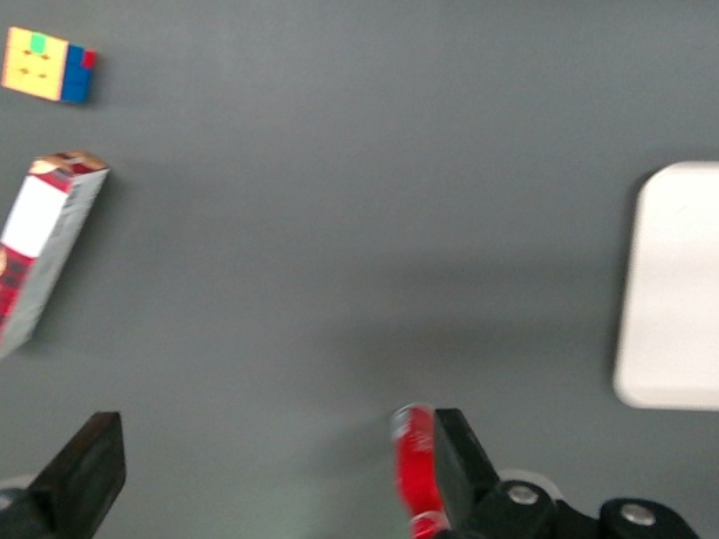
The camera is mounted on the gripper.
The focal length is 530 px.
Along the gripper frame's vertical axis, how far is the red bottle from where the gripper points in centimetres?
21.6 centimetres down
From fingertips to the red cookie box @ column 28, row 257, what's the distance in centimetres?
44.4 centimetres
Lateral shift needed to align the end effector with the red bottle in centimetres?
11.0 centimetres to the right
What's the remaining forward stroke to the red bottle in centimetres?
28.7 centimetres
